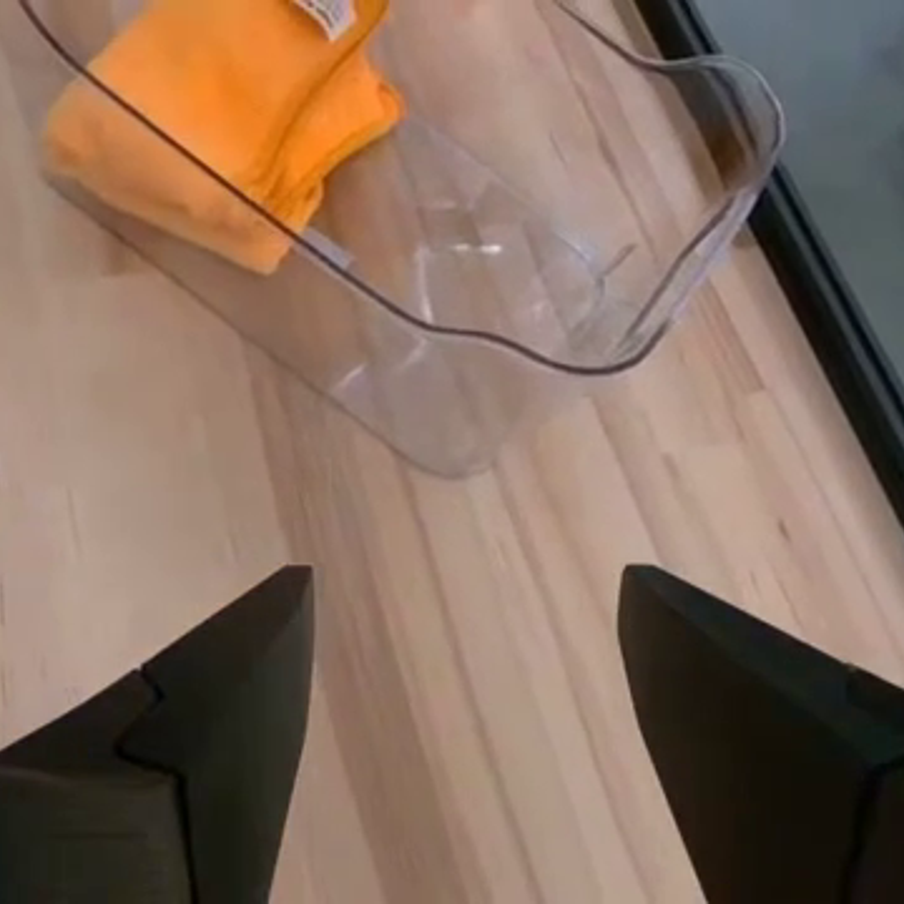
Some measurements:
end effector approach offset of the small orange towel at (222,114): 24.0cm
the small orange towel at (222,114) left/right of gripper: left
